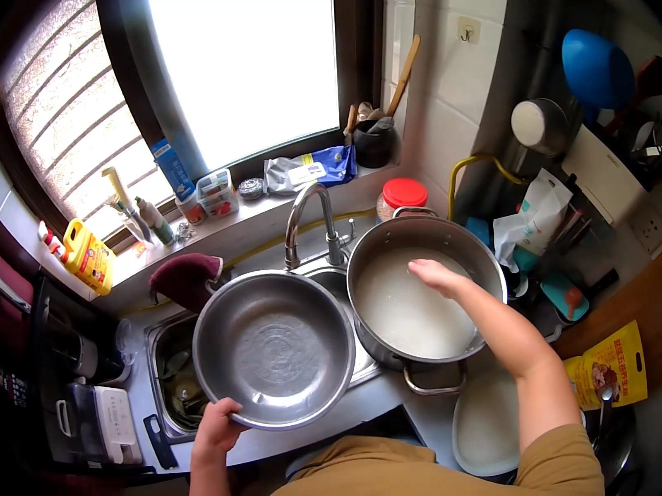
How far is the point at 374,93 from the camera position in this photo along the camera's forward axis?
634mm

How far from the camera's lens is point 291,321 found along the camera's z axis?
498mm

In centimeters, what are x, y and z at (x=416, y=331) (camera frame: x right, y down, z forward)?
(17.8, 17.5, 49.3)

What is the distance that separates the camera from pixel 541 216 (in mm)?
408

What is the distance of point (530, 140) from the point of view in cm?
31.3

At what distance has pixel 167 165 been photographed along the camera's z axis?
491 mm

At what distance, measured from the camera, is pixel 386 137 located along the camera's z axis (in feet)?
2.128

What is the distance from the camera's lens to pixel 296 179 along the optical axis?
0.664 m

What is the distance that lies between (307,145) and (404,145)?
0.278 m

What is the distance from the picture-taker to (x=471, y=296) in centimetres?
35.8

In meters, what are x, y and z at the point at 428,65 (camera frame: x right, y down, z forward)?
(0.217, -0.433, 0.450)

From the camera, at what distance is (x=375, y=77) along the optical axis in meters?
0.589

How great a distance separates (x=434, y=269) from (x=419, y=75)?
0.458 meters

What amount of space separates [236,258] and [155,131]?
42.6 cm

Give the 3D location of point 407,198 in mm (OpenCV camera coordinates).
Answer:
(184, -123, 594)

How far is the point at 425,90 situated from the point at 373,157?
0.834ft

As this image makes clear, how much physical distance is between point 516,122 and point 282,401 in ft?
2.186
